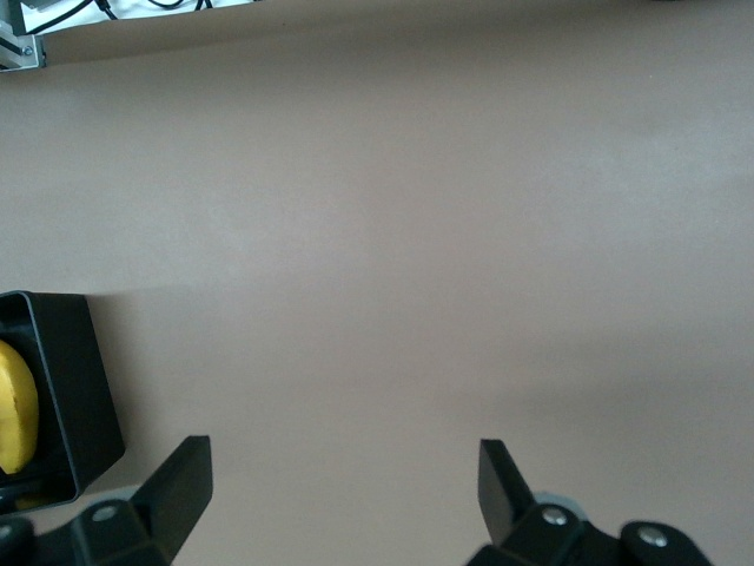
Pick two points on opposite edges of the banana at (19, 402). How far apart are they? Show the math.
Physical size ≈ 13.9 cm
Endpoints: (19, 355), (19, 471)
Size in the image = 471 - 355 = 116 px
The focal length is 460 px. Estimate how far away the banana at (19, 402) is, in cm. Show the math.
Distance from the camera = focal length * physical size / size in the image = 460 * 13.9 / 116 = 55.1 cm
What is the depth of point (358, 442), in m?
0.583
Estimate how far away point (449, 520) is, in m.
0.579
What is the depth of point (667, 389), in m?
0.561
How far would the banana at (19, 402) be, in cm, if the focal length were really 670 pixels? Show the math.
Distance from the camera = focal length * physical size / size in the image = 670 * 13.9 / 116 = 80.3 cm
